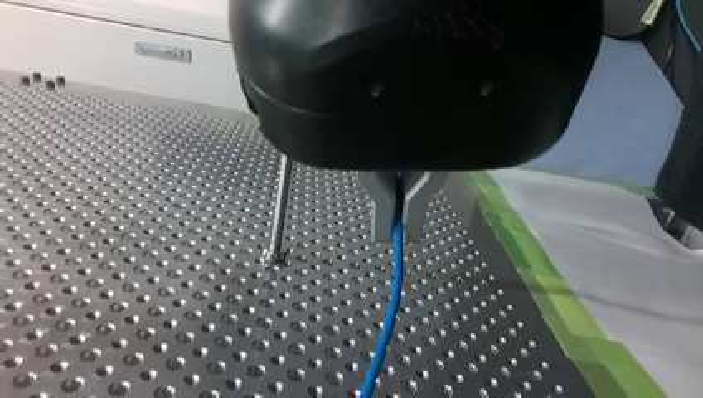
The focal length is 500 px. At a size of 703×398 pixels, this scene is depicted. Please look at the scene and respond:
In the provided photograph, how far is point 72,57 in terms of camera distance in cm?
108.7

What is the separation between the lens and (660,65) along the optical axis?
107.3 centimetres

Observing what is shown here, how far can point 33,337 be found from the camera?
252mm

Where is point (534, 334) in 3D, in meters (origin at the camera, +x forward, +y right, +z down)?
(0.338, 0.119, 0.080)

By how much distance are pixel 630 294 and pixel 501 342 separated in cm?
18.5

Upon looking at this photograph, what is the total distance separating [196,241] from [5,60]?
1016 millimetres

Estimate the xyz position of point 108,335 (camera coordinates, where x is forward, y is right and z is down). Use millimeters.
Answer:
(259, -127, 62)

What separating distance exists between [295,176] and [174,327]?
0.267 m

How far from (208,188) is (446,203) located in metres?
0.244

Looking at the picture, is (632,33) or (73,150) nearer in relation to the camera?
(73,150)

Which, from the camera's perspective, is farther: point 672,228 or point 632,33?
point 632,33

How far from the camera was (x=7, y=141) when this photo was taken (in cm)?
45.6

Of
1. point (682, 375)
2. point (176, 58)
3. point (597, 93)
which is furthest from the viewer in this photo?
point (176, 58)

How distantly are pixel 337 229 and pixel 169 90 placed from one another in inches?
33.91

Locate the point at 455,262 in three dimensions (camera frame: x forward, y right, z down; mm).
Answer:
(411, 80, 39)

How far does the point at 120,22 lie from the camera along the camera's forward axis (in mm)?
1080

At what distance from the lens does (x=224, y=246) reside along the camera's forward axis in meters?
0.363

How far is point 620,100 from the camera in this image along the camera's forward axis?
99.8cm

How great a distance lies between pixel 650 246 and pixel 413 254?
0.354 m

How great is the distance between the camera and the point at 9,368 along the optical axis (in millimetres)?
227

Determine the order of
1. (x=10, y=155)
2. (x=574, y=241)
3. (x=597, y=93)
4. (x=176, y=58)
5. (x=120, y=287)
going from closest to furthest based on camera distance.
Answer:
(x=120, y=287), (x=10, y=155), (x=574, y=241), (x=597, y=93), (x=176, y=58)

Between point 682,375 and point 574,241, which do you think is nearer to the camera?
point 682,375

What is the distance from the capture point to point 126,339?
259mm
